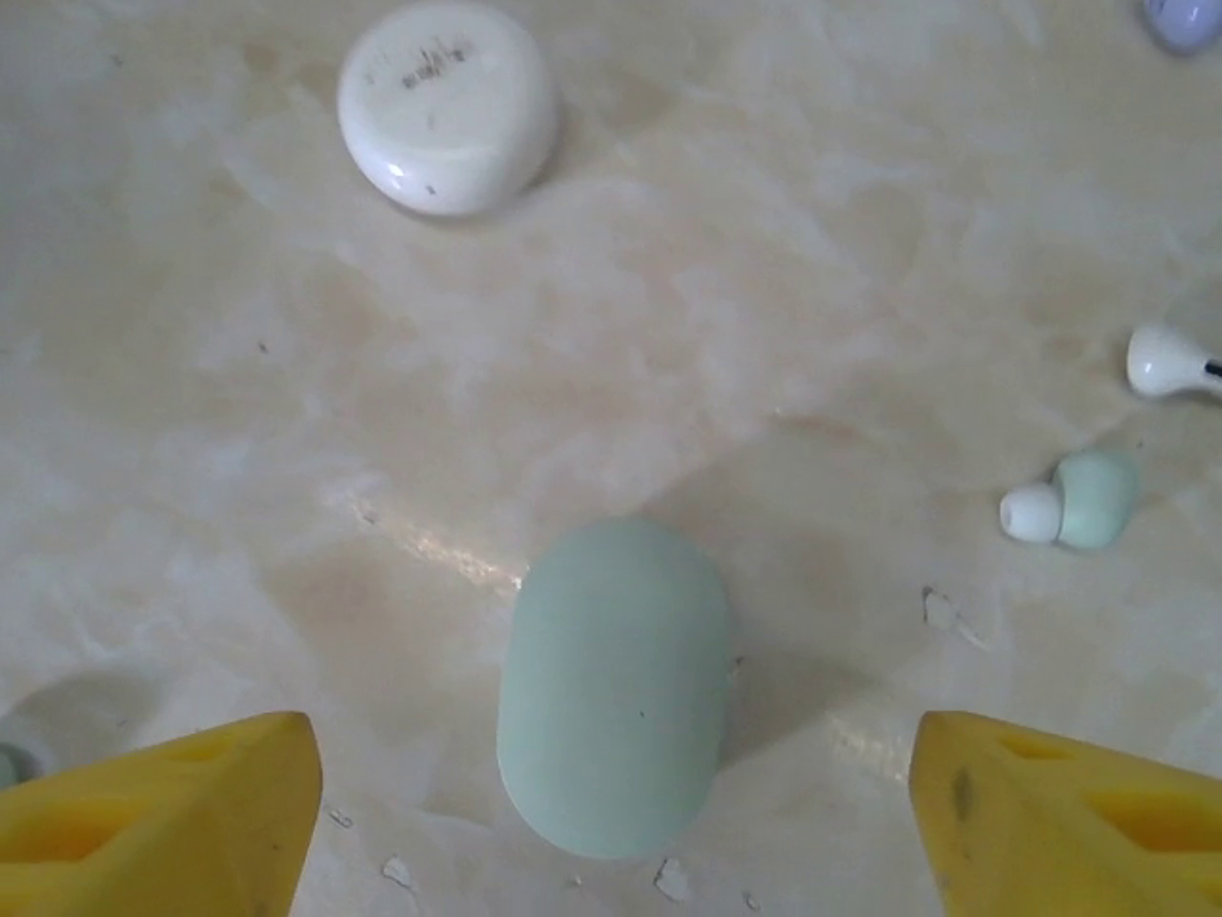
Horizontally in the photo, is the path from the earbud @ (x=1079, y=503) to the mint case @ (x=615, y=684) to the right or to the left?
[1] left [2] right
1
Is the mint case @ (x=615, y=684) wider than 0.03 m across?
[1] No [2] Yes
2
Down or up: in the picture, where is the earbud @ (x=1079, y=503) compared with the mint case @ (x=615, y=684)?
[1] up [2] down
1
